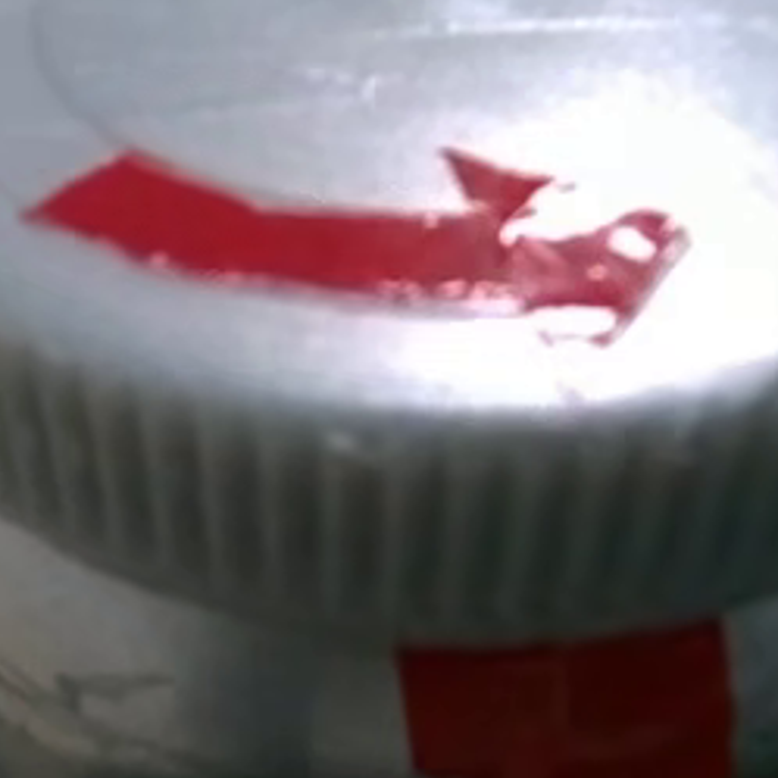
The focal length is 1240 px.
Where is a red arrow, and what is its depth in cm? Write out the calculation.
Position in the image: (173, 223)
Endpoints: (78, 181), (672, 260)
Size in the image = √((672 - 78)² + (260 - 181)²) = 599 px
Actual size ≈ 2.6 cm
Distance = focal length × actual size / size in the image = 1240 × 2.6 / 599 = 5.4 cm
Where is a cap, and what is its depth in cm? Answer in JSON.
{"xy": [410, 217], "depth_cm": 5.3}
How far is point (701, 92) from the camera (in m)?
0.06
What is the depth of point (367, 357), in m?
0.05
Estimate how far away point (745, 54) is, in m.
0.06
